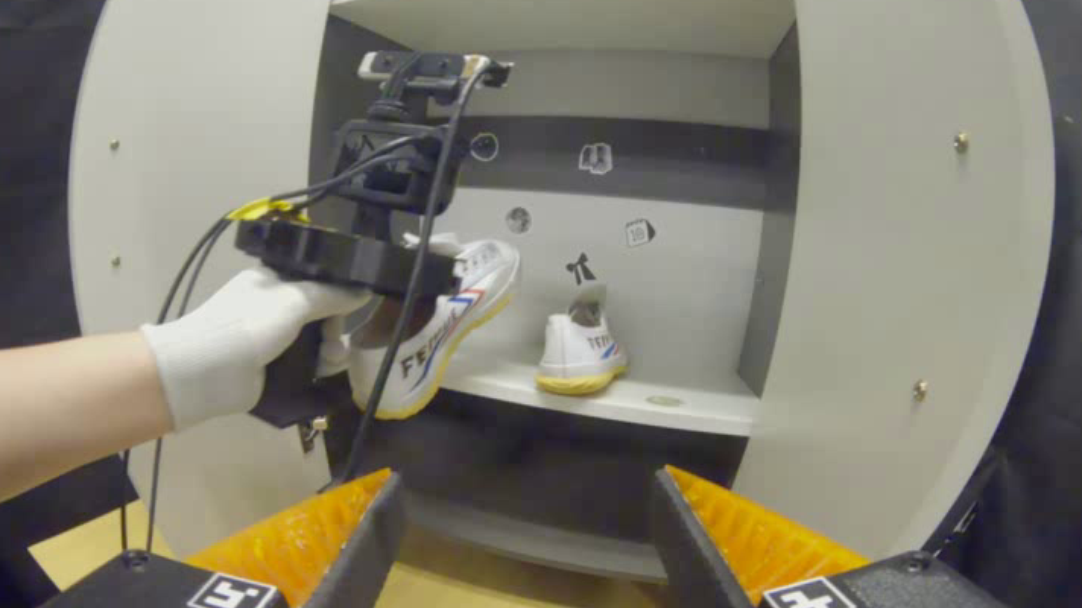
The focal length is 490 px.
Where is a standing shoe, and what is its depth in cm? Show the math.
Position in the image: (582, 351)
Endpoints: (541, 355), (612, 333)
Size in pixels = √((612 − 541)² + (355 − 333)²) = 74 px
Actual size ≈ 7.2 cm
Distance = focal length × actual size ÷ size in pixels = 490 × 7.2 ÷ 74 = 47.7 cm
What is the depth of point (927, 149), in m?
0.13
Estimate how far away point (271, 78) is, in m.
0.38
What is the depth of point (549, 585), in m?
0.51
